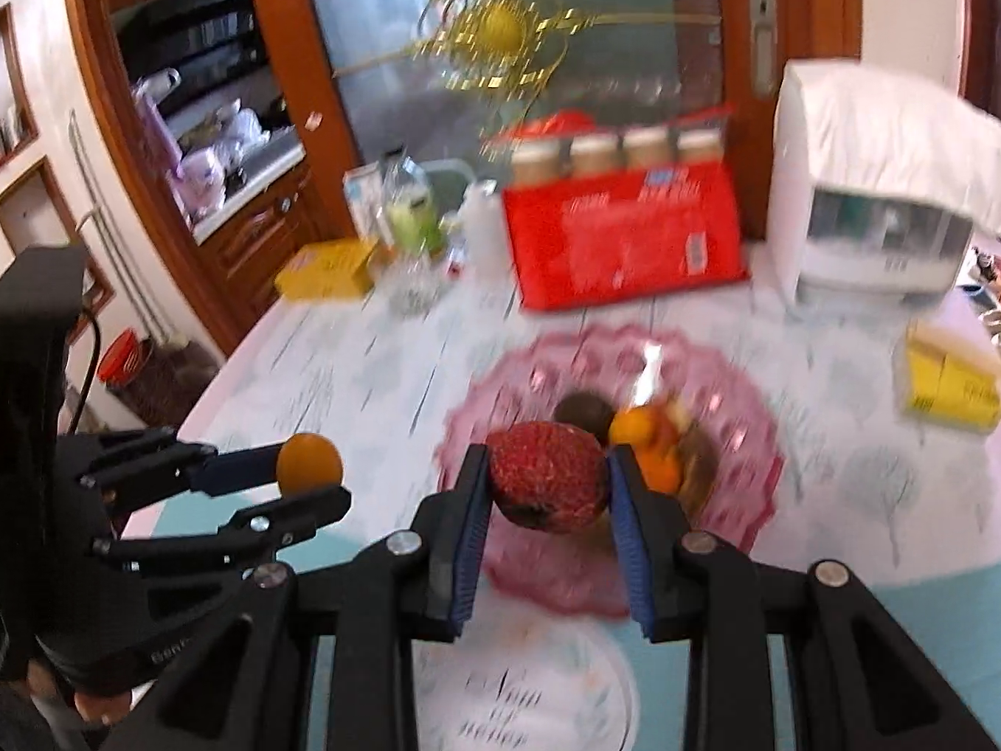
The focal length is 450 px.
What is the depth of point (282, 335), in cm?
62.6
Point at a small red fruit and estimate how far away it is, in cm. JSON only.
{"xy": [549, 475], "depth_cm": 10.6}
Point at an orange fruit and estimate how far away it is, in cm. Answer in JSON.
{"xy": [307, 462], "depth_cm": 16.1}
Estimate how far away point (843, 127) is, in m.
0.317
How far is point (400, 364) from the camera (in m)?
0.536
